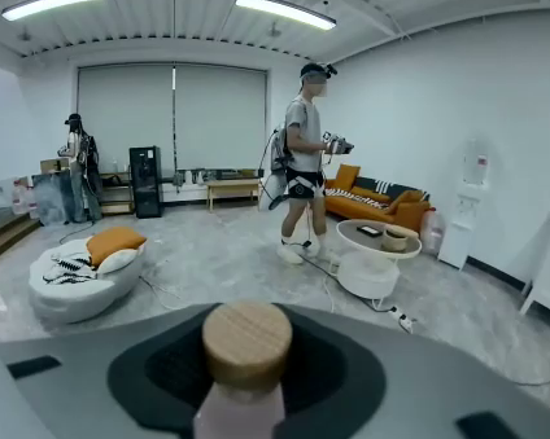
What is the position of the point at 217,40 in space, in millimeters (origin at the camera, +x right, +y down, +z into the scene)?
(-840, -2840, 2316)

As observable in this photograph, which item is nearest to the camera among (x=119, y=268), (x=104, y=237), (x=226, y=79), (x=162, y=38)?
(x=119, y=268)

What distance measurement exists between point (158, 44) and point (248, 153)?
7.818 feet

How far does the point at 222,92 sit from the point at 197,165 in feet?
4.40

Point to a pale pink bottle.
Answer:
(238,430)

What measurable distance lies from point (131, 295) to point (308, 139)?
1.66 metres

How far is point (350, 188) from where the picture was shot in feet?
9.64

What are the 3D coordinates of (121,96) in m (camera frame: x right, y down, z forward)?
(-2.381, -1.944, 2.185)

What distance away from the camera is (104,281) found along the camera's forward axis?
0.84 m

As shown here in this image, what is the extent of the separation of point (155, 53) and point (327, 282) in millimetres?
3782

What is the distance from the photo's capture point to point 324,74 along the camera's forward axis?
1228mm

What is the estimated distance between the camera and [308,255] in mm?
1857

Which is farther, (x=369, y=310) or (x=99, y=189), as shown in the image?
(x=99, y=189)

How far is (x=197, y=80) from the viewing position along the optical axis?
263.4 centimetres

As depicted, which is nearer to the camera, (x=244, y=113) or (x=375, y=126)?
(x=375, y=126)

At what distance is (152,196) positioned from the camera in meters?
2.36

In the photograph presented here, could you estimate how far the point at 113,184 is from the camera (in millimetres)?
2503

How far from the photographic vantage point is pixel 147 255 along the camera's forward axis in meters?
1.56

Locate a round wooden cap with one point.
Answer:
(245, 345)
